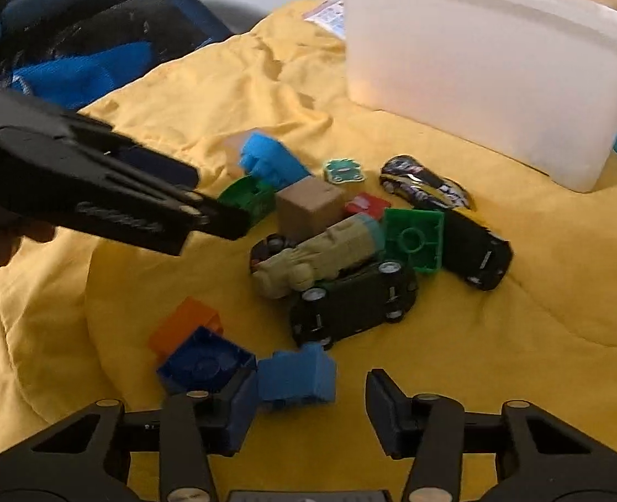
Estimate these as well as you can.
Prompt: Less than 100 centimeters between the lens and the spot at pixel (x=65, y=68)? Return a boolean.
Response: true

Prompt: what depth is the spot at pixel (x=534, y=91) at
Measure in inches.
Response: 10.0 inches

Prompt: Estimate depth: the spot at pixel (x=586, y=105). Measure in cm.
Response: 23.0 centimeters

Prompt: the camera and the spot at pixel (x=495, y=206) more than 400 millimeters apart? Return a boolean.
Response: false

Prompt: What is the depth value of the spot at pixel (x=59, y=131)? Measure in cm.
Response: 16.2 centimeters

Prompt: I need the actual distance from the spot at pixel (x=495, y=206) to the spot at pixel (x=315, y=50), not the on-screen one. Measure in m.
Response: 0.313 meters

